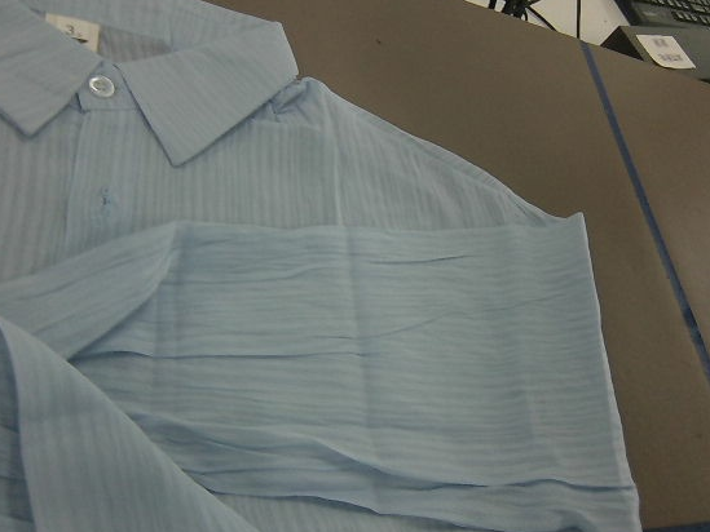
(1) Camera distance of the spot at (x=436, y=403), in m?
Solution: 0.295 metres from the camera.
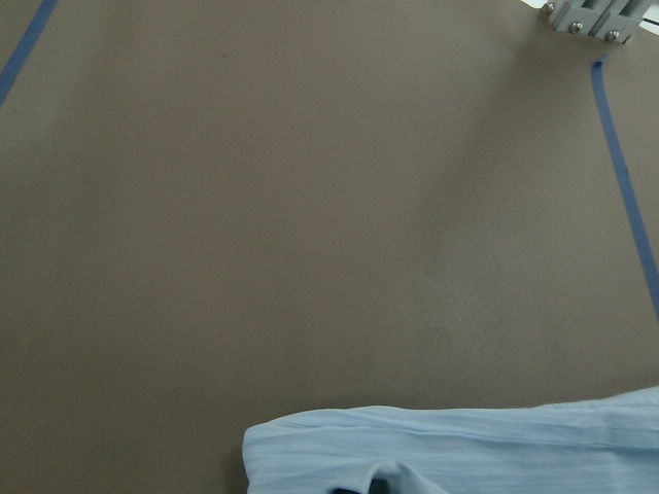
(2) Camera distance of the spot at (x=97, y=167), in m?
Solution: 0.265 metres from the camera.
